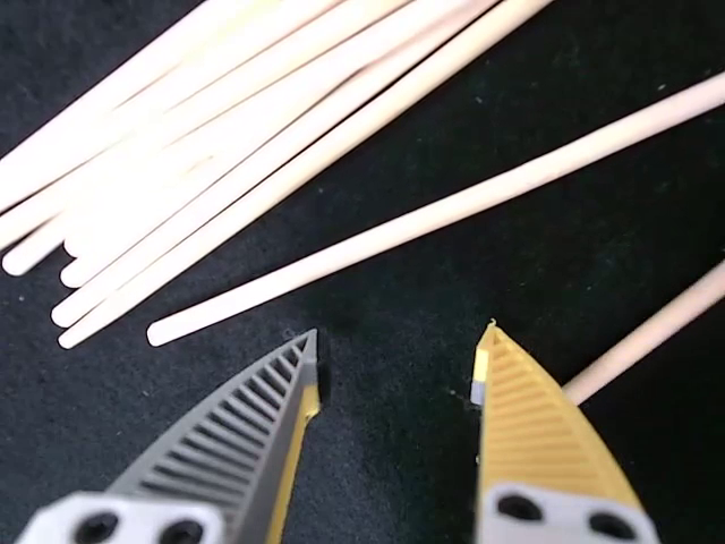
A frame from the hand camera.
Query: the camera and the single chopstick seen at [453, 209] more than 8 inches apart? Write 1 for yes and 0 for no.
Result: 0
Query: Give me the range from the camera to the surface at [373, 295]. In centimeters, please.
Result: 12.7 centimeters
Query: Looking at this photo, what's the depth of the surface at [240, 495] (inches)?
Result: 3.1 inches
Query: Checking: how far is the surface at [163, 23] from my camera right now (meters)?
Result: 0.111 meters
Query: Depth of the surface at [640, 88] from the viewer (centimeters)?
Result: 10.9 centimeters
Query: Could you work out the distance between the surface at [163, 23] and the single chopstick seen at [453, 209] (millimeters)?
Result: 75 millimeters
